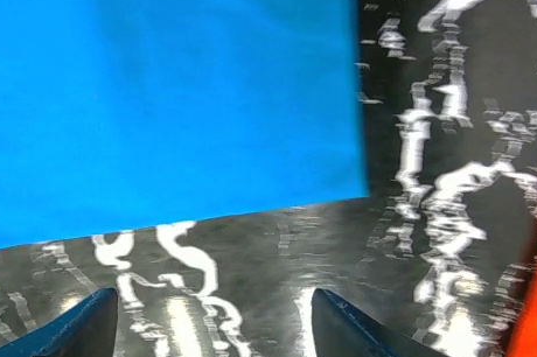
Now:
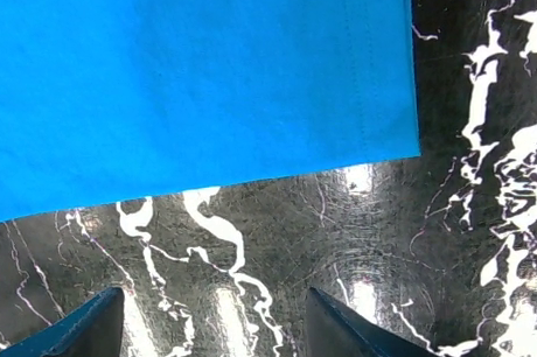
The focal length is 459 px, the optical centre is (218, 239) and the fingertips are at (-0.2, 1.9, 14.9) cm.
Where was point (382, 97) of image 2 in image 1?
[333, 148]
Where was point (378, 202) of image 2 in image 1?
[330, 234]
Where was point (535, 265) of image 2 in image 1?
[462, 284]
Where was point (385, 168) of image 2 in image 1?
[336, 206]
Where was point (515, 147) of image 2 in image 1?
[441, 189]
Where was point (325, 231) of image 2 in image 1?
[285, 259]
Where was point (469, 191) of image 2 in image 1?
[403, 224]
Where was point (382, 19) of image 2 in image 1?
[332, 85]
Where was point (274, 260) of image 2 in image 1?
[241, 284]
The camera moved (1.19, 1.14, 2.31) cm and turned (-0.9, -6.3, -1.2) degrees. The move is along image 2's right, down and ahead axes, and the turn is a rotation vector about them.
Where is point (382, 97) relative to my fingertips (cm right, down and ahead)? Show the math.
Match in image 1: (333, 148)
Lens distortion: small
Corrected for the turn = (333, 148) rotated by (0.9, 6.3, 1.2) degrees = (391, 140)
Disparity in y = 140 − 97 = 43 px
Pixels from centre = 140 − 239 = -99 px
Depth = (focal length × move down − pixels from centre × move ahead) / disparity = (459 × 1.14 − (-99) × 2.31) / 43 = (523.26 − (-228.69)) / 43 = 751.95 / 43 = 17.5 cm
Right of the camera = (x − centre x) × depth / focal length = (382 − 218) × 17.5 / 459 = 6.3 cm
Down from the camera = (y − centre y) × depth / focal length = (97 − 239) × 17.5 / 459 = -5.4 cm
From the fingertips = (right, down, depth) − fingertips = (6.3, -5.4, 17.5) − (-0.2, 1.9, 14.9) = (6.5, -7.3, 2.6) cm
Would closing now pinch that exact spot? no
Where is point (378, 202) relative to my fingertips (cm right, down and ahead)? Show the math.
Match in image 1: (330, 234)
Lens distortion: small
Corrected for the turn = (330, 234) rotated by (0.9, 6.3, 1.2) degrees = (385, 229)
Disparity in y = 229 − 202 = 27 px
Pixels from centre = 229 − 239 = -10 px
Depth = (focal length × move down − pixels from centre × move ahead) / disparity = (459 × 1.14 − (-10) × 2.31) / 27 = (523.26 − (-23.1)) / 27 = 546.36 / 27 = 20.2 cm
Right of the camera = (x − centre x) × depth / focal length = (378 − 218) × 20.2 / 459 = 7.0 cm
Down from the camera = (y − centre y) × depth / focal length = (202 − 239) × 20.2 / 459 = -1.6 cm
From the fingertips = (right, down, depth) − fingertips = (7.0, -1.6, 20.2) − (-0.2, 1.9, 14.9) = (7.2, -3.5, 5.3) cm
Would closing now pinch that exact spot? no
